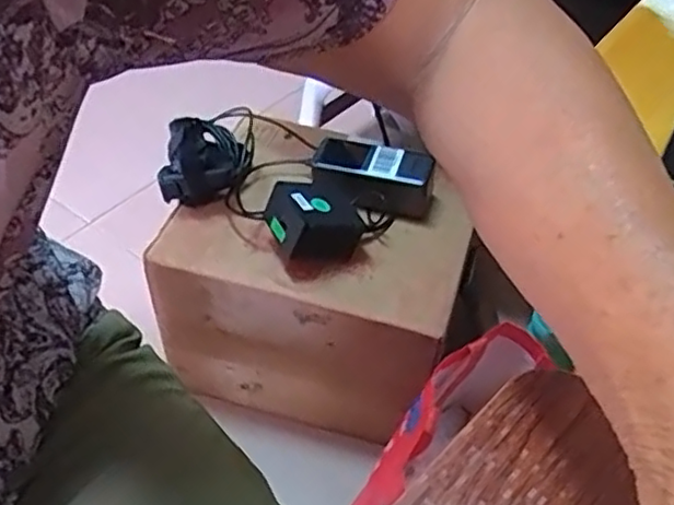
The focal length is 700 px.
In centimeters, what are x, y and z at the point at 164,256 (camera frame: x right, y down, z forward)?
(-17.9, 0.4, 73.8)

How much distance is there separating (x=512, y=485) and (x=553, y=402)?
0.045 metres

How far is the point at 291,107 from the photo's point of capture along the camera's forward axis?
1.034 meters

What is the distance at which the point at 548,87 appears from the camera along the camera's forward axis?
0.238 metres

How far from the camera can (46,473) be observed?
0.349 meters

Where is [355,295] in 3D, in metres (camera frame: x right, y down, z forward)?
(0.019, 0.044, 0.715)

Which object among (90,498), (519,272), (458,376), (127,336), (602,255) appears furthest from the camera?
(458,376)

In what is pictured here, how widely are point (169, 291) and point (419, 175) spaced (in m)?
0.301

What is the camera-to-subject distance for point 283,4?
0.781ft

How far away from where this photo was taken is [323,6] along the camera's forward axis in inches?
9.47

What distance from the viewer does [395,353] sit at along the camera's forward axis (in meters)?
0.711

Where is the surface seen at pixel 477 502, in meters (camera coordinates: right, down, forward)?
(0.049, 0.088, 0.243)

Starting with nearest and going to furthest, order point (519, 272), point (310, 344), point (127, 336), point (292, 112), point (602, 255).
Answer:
point (602, 255) → point (519, 272) → point (127, 336) → point (310, 344) → point (292, 112)

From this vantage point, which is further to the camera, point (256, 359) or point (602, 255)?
point (256, 359)

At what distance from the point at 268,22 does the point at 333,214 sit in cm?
47.6

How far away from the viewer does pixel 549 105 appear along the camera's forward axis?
234 mm

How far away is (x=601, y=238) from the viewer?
0.202 meters

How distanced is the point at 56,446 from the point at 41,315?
6.7 cm

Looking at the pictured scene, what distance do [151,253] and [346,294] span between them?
0.690ft

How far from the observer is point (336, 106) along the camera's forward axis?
1.018 m

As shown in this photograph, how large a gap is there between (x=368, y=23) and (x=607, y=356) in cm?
14.2

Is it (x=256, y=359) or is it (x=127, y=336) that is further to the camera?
(x=256, y=359)
